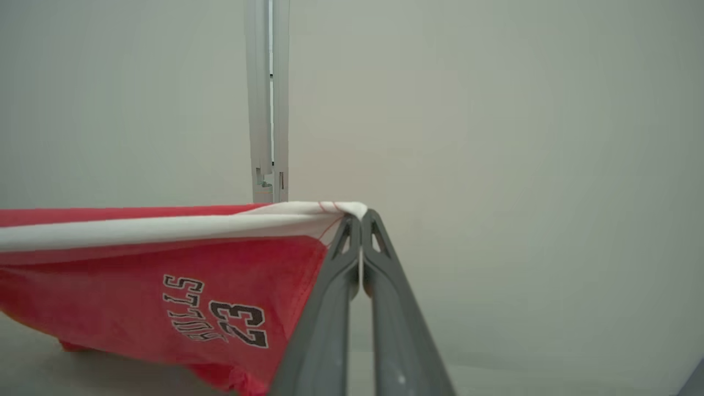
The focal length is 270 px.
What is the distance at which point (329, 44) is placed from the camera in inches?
18.19

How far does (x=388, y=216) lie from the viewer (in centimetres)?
53.0

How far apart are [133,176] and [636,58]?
3.151ft

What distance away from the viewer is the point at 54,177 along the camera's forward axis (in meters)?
0.623

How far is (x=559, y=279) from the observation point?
51.3 centimetres

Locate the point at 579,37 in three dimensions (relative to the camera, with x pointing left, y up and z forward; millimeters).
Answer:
(-354, 249, 404)

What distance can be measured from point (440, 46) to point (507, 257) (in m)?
0.401

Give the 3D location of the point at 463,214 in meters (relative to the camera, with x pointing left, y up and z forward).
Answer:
(-0.211, -0.033, 0.509)

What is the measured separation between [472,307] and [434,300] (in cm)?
7.8

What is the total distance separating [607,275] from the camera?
497 mm

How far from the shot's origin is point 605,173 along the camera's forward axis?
45.5cm

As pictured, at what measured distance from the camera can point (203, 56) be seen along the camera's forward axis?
50.1cm

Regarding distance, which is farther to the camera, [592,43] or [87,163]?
[87,163]

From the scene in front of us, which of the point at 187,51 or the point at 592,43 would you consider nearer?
the point at 592,43

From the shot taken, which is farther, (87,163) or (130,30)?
(87,163)

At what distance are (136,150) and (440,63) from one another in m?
0.633

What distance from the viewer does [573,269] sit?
504 millimetres

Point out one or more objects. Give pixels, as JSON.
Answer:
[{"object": "garment", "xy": [137, 285]}]
